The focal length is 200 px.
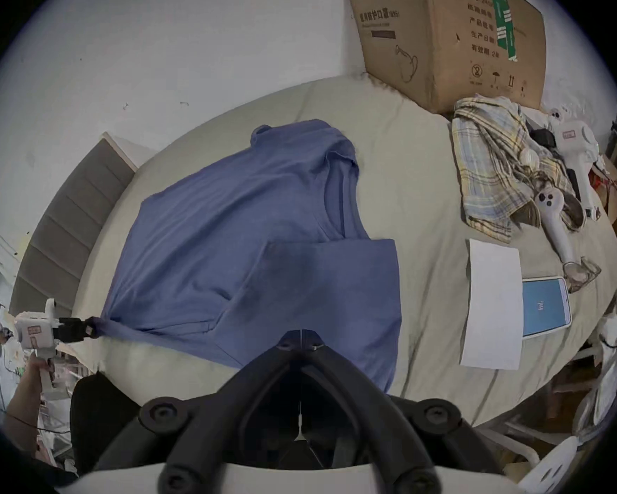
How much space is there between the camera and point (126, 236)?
454 millimetres

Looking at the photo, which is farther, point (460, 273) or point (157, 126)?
point (157, 126)

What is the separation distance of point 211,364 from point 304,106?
2.276 ft

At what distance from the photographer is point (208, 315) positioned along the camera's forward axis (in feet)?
0.81

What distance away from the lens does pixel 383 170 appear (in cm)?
30.1

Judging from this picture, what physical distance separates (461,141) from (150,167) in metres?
1.26

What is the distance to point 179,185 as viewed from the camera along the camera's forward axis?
1.506 feet

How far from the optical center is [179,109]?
0.75m

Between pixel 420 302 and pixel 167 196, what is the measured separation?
2.004 ft

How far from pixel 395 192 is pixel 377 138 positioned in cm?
16.2

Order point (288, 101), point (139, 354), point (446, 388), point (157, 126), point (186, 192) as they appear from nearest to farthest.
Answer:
point (446, 388), point (139, 354), point (186, 192), point (288, 101), point (157, 126)

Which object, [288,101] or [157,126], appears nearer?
[288,101]

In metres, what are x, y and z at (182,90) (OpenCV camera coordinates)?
(-0.628, -0.797, 0.665)

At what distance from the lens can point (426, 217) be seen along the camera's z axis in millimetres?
239

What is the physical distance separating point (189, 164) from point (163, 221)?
0.881ft

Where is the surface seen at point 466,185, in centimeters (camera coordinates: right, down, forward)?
(24.8, -9.7, 24.0)

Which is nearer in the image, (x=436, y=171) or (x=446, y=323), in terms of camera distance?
(x=446, y=323)

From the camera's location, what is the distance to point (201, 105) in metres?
0.77

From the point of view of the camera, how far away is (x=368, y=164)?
31.7 cm

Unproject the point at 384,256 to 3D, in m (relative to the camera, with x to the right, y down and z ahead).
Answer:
(0.091, 0.011, 0.228)

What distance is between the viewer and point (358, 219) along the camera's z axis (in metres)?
0.26

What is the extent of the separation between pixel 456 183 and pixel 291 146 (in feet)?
1.05

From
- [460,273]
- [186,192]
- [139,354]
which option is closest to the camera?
[460,273]
